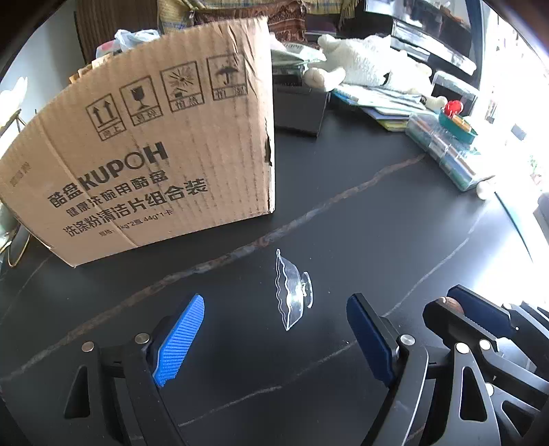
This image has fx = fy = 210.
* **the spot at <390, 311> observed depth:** 141 mm
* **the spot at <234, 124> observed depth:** 100 mm
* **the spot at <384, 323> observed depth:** 82 mm
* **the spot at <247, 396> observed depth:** 114 mm
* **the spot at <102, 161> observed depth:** 86 mm
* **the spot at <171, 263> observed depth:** 165 mm
